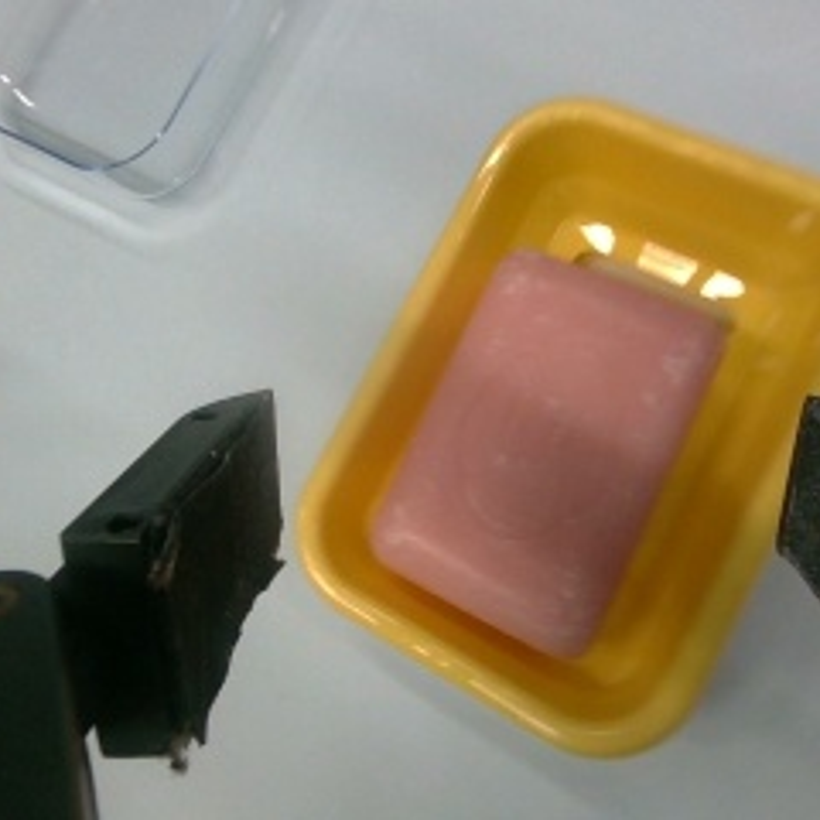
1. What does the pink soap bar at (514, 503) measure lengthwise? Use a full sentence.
Judging from the image, the pink soap bar at (514, 503) is about 7.8cm long.
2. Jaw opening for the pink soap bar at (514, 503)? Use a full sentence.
The physical width of the pink soap bar at (514, 503) comes out to 5.0cm.
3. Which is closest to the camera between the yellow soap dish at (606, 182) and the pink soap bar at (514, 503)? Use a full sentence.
Between the yellow soap dish at (606, 182) and the pink soap bar at (514, 503), the one that comes first in depth is the pink soap bar.
